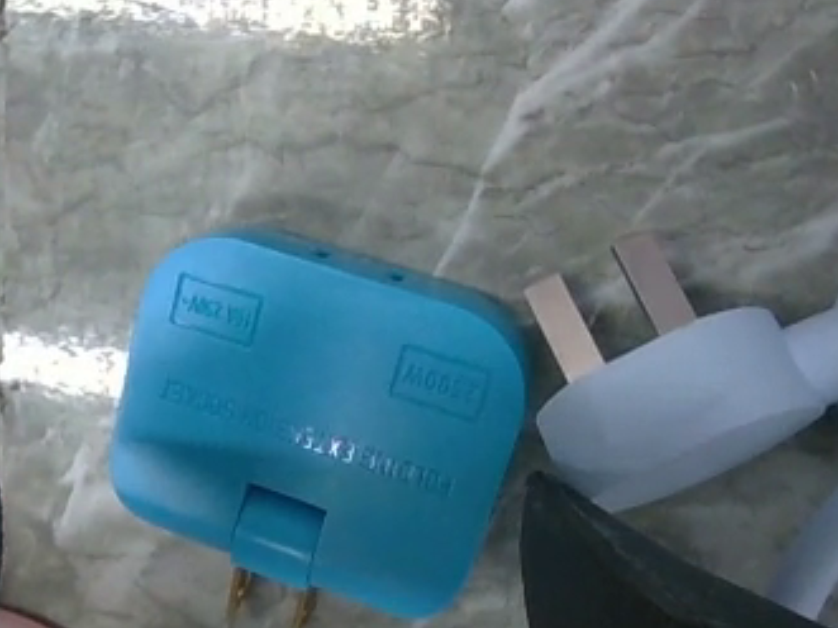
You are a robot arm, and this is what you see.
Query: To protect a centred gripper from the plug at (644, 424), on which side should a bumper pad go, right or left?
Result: Right
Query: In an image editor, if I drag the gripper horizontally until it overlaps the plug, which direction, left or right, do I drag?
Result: Right
